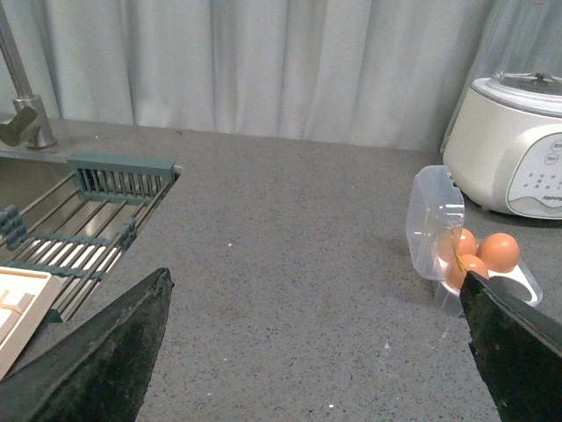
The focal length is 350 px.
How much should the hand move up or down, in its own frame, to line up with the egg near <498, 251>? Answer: 6.3 inches down
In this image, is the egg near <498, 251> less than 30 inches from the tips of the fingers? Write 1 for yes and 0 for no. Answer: 1
